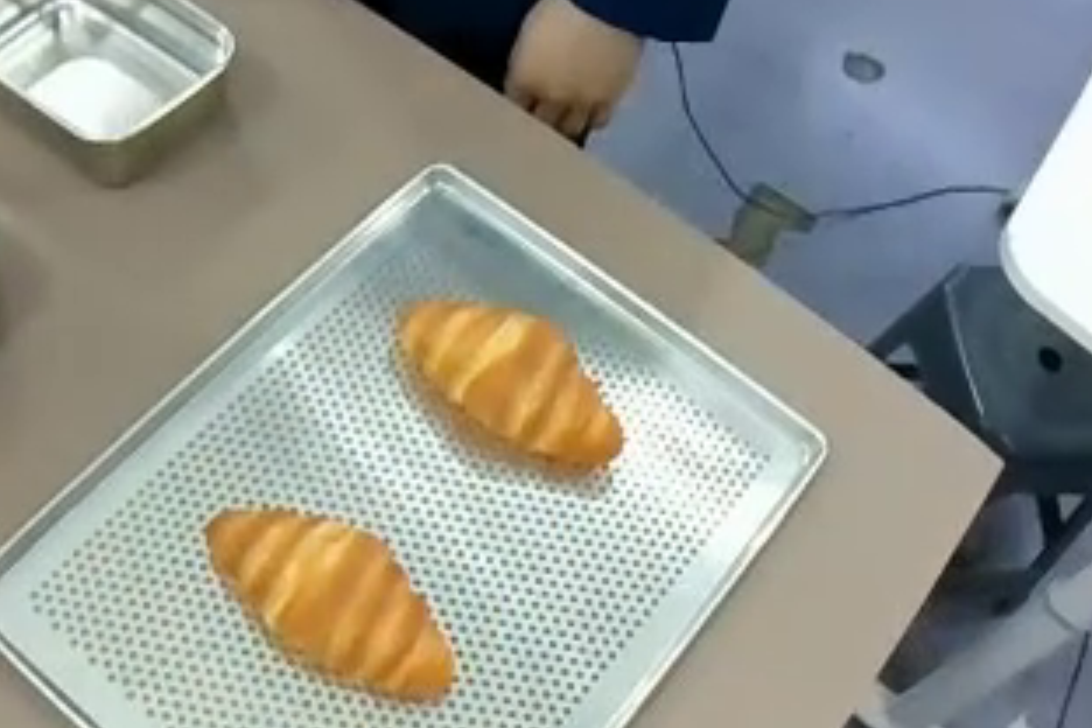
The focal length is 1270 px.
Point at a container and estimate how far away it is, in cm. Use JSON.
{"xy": [64, 29], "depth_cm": 83.2}
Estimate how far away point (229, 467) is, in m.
0.69
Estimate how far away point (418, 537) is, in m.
0.69
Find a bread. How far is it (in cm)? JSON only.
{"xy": [320, 582], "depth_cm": 62.1}
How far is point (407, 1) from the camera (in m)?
0.91
